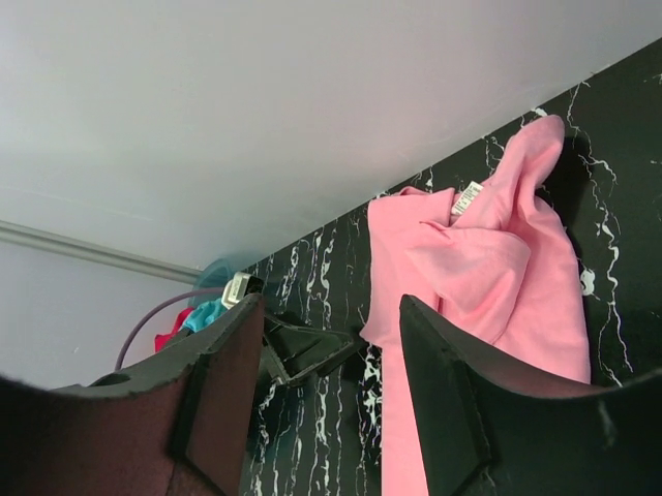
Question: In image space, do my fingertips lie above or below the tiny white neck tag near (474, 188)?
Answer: The fingertips appear below the tiny white neck tag near (474, 188) in the photo.

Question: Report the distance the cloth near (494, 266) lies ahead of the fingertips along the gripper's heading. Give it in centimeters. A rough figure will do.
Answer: 13 cm along the approach axis.

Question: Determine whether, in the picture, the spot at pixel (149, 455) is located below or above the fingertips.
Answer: In the picture, the spot at pixel (149, 455) is below the fingertips.

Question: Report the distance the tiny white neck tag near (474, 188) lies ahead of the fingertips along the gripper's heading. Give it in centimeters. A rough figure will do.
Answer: 24 cm along the approach axis.

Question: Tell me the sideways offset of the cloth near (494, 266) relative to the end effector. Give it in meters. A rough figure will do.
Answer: My estimate is 0.13 m to the right.

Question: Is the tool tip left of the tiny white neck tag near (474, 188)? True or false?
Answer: true

